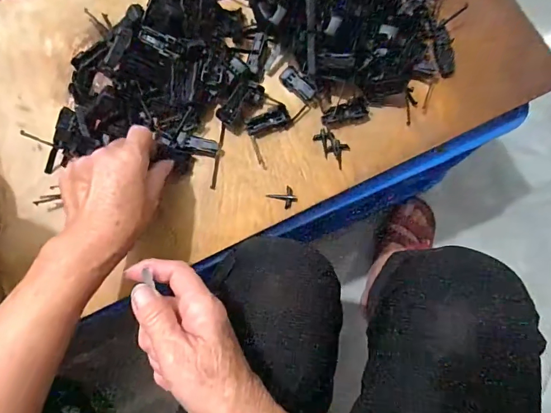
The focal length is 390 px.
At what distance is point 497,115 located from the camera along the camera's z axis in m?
0.419

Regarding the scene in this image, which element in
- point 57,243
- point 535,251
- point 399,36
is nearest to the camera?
point 57,243

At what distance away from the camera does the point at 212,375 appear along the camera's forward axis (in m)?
0.246

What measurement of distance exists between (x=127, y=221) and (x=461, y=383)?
29.0 cm

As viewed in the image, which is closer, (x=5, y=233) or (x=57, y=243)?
(x=57, y=243)

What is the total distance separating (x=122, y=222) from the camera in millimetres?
322

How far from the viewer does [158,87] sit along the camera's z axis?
413 mm

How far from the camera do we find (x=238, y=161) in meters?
0.428

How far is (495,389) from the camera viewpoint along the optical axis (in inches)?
10.76

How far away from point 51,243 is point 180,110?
185mm

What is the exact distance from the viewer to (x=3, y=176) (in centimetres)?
43.7

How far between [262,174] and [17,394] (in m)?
0.279

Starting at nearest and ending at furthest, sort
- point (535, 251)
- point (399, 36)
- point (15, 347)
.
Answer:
point (15, 347), point (399, 36), point (535, 251)

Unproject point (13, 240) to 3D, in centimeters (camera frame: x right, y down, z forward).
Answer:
(-28.6, 3.7, 42.6)

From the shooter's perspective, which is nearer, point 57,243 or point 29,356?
point 29,356

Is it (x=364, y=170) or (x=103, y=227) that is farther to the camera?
(x=364, y=170)

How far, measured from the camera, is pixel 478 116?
41.9cm

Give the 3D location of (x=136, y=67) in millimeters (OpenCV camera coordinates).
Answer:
(-146, -146, 411)

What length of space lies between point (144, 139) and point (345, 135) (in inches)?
8.13

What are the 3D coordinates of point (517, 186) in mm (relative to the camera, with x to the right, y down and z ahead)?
(441, -37, 713)

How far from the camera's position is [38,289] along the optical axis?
0.284 meters

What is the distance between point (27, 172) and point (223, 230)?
0.770 feet

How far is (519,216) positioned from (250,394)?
684mm
